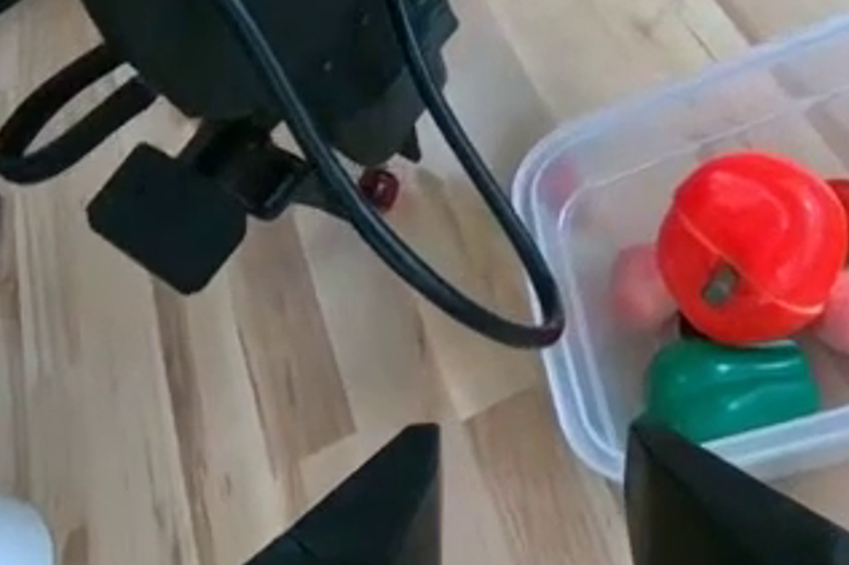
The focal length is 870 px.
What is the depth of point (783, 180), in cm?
26.3
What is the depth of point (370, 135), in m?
0.312
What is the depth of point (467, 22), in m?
0.447
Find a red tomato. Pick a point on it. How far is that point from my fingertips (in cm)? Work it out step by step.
Where the fingertips would meet: at (546, 457), depth ≈ 10.9 cm
Red tomato: at (756, 228), depth ≈ 26.1 cm
Ahead = object depth − fingertip depth = 26.1 − 10.9 = 15.2 cm
Right of the fingertips ≈ 7.8 cm
Down from the fingertips ≈ -4.3 cm
Distance = √(ahead² + right² + down²) = √(15.2² + 7.8² + (-4.3)²) = 17.6 cm
